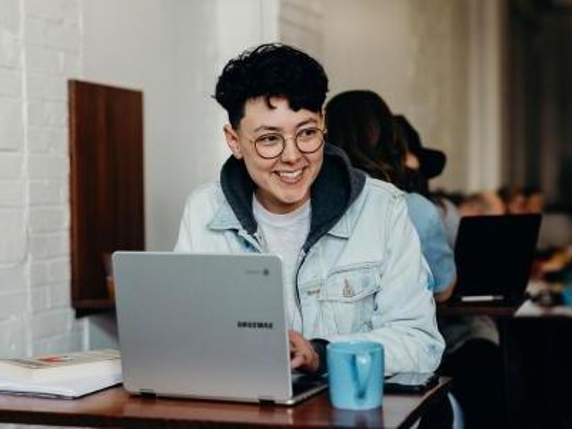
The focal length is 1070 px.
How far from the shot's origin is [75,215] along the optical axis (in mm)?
3209

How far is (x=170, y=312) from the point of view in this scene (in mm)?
1668

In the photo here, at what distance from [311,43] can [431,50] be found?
109 inches

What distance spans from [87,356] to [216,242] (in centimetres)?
37

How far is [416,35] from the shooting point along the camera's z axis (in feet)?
21.2

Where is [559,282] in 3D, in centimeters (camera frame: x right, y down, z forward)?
(150, 37, 585)

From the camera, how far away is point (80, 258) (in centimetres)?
323

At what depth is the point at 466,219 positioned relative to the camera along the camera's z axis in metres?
3.33

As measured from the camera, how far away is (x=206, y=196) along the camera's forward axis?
2.20 metres

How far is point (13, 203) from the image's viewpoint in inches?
116

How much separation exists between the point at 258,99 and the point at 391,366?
1.82ft

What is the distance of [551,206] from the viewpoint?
9698mm

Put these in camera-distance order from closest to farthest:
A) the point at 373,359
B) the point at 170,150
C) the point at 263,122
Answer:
the point at 373,359 < the point at 263,122 < the point at 170,150

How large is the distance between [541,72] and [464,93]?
514 centimetres

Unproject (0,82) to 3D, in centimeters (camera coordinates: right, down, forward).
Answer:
(-76, -35, 286)

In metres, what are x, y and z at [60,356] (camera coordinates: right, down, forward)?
(-0.41, 0.26, 1.95)

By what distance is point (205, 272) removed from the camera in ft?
5.33

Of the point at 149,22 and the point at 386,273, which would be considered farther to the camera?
the point at 149,22

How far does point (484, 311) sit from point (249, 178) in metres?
1.22

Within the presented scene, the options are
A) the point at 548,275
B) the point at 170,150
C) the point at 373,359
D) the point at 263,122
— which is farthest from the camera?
the point at 548,275

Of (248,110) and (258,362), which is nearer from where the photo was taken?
(258,362)

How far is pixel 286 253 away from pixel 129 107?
1.47 m

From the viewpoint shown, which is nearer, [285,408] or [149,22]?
[285,408]
